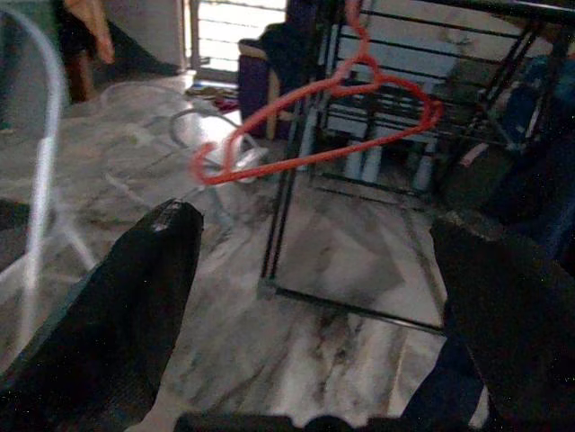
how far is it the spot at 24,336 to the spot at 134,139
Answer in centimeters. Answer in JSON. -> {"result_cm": 72.2}
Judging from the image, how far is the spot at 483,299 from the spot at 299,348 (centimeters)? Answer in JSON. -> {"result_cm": 86.8}
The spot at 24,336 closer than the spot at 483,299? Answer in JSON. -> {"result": false}
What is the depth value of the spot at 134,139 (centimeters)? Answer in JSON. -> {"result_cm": 114.1}
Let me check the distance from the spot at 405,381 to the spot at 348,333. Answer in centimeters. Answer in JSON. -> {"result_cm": 17.1}
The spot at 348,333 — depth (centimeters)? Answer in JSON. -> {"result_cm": 94.4}
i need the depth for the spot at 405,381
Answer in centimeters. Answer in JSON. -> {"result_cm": 85.8}
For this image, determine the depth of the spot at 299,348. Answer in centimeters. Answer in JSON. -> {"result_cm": 89.1}
